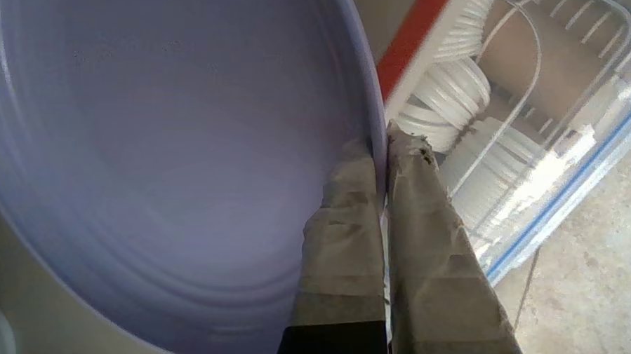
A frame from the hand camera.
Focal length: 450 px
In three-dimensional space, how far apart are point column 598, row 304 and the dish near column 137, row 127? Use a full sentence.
The vector from point column 598, row 304 to the dish near column 137, row 127 has a length of 62.7 centimetres.

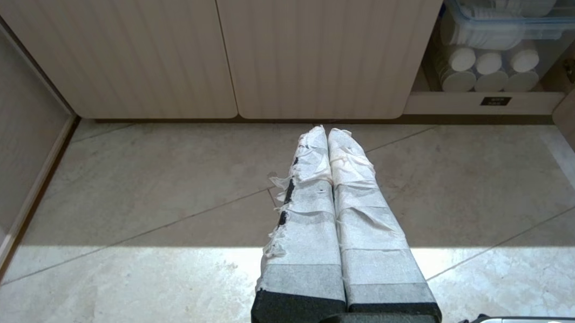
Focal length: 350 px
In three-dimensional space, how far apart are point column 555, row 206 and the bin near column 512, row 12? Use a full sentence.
The vector from point column 555, row 206 to the bin near column 512, row 12 has a length of 47.5 centimetres.

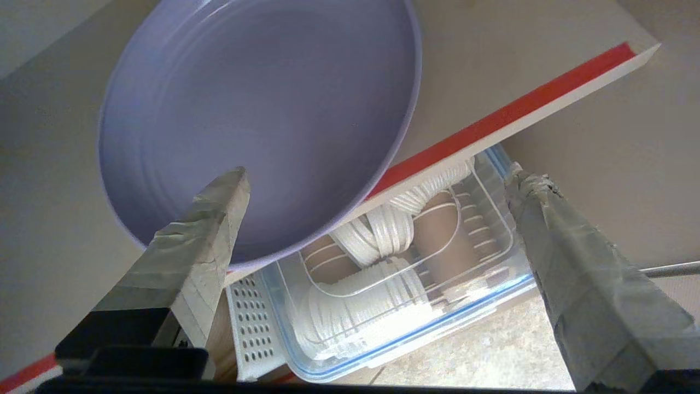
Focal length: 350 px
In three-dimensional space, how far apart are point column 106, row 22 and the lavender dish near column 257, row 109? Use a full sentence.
The vector from point column 106, row 22 to the lavender dish near column 257, row 109 has a length of 18.6 centimetres.

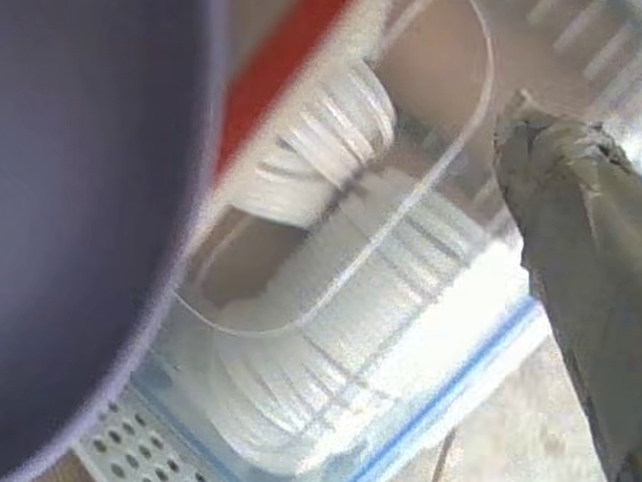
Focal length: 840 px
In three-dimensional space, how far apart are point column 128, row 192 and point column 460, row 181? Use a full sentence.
The vector from point column 128, row 192 to point column 460, row 181 has a length of 23.5 centimetres.

